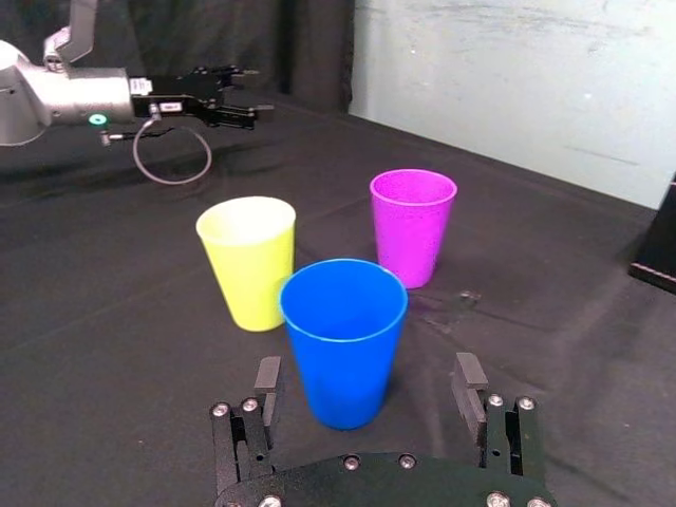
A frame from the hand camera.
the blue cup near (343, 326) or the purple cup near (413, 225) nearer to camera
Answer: The blue cup
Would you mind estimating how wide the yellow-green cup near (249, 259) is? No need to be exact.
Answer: About 54 millimetres
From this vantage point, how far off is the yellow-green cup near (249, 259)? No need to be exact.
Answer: About 255 millimetres
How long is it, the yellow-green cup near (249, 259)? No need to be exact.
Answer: About 96 millimetres
